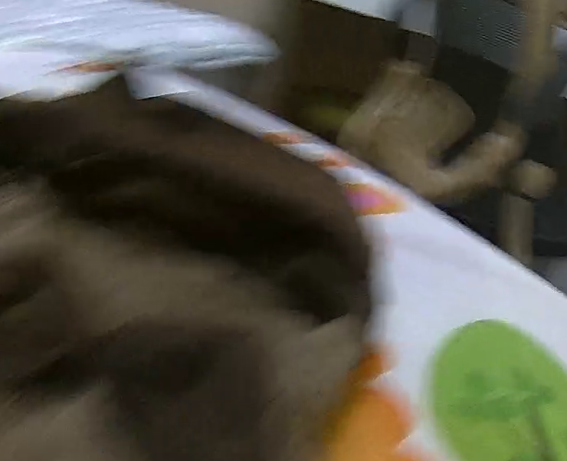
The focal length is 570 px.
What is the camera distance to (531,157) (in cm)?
70.7

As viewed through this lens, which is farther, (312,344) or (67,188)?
(67,188)

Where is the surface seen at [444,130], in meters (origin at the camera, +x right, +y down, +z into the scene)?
(0.252, -0.167, 0.883)

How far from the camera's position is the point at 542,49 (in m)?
0.682

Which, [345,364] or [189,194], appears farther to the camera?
[189,194]

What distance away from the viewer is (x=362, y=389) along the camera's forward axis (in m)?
0.245

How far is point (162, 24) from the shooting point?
1.041 m

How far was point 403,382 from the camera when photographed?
0.257m

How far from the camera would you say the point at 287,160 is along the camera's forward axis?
0.279m

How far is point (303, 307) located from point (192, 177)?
7.4cm

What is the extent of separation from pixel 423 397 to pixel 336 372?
0.067m

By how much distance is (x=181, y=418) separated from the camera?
0.174 m

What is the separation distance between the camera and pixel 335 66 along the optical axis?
1.610m

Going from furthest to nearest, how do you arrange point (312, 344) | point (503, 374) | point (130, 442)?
point (503, 374) > point (312, 344) > point (130, 442)

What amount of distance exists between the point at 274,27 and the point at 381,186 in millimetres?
1010

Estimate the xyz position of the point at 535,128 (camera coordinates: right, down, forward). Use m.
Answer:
(0.313, -0.141, 0.666)

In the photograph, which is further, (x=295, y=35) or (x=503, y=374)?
(x=295, y=35)

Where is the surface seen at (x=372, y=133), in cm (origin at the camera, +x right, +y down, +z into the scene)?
(16.5, -18.6, 105.6)

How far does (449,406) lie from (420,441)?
3.4 cm

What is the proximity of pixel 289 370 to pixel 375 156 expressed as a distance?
0.840 meters

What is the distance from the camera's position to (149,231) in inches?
9.64

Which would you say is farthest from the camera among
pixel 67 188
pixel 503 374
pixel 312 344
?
pixel 503 374

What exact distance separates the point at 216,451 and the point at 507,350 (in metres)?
0.207
